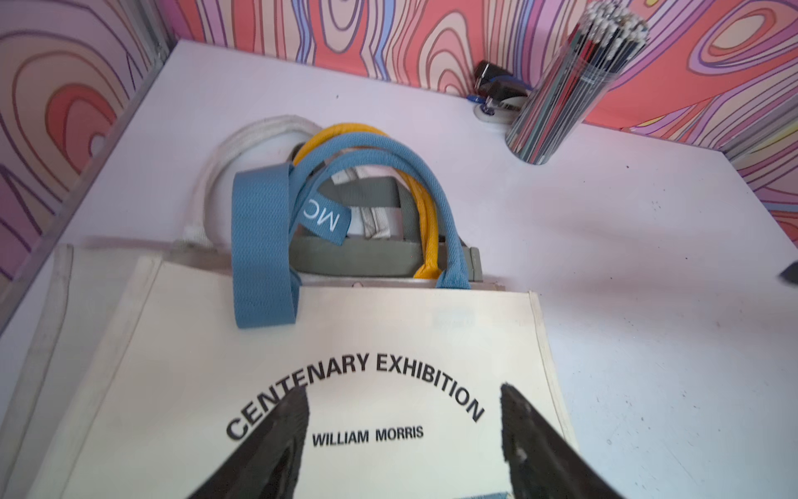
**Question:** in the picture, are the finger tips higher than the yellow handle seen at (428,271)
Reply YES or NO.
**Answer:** NO

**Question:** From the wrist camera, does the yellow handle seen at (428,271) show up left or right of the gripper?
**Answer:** right

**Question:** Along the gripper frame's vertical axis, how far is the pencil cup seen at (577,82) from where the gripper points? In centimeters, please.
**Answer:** up by 10.1 centimeters

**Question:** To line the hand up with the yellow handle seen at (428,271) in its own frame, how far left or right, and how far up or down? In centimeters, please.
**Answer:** right by 2.7 centimeters, down by 5.9 centimeters

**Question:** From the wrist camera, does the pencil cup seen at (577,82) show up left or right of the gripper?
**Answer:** right

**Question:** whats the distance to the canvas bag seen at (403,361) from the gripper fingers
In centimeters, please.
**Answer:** 13.9 centimeters

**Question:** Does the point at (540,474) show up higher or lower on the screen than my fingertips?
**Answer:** lower

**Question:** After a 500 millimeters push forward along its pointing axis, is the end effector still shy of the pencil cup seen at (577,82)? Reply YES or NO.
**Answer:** NO

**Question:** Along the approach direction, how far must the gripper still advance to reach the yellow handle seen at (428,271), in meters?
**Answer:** 0.174 meters

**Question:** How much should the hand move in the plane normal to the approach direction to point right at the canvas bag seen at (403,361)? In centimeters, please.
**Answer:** right by 0.2 centimeters, down by 9.5 centimeters

